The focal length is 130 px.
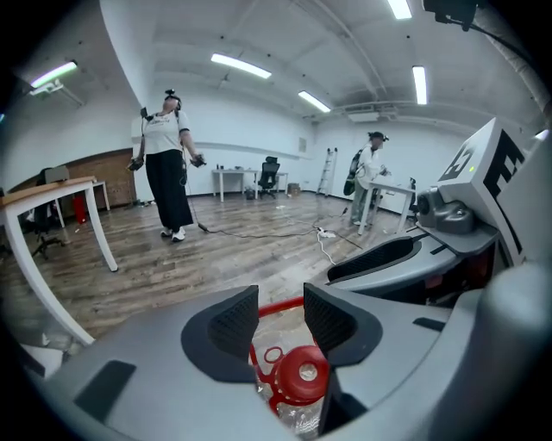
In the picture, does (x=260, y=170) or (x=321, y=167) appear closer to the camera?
(x=260, y=170)

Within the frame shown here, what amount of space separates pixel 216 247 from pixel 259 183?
262.5cm

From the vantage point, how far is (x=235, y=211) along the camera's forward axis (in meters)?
2.29

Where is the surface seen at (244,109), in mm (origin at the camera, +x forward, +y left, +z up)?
(3064, 1045, 3236)

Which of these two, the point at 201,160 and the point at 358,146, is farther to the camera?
the point at 358,146

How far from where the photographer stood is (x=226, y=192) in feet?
12.50

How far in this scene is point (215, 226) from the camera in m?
1.62

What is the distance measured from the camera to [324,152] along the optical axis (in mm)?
4705

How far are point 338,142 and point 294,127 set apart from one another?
68.17 inches

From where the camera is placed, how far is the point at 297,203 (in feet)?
10.74

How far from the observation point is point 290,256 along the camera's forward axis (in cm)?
115.1

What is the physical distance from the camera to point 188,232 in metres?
1.39

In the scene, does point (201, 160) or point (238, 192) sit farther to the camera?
point (238, 192)

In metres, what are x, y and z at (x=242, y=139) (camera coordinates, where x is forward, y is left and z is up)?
(3.442, 1.115, 2.396)

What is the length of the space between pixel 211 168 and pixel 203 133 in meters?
0.97

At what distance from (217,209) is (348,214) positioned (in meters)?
2.70

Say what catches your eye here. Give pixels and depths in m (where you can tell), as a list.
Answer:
- person (168, 164): 0.961 m
- red cap (300, 375)

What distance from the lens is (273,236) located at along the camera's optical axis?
1497 mm
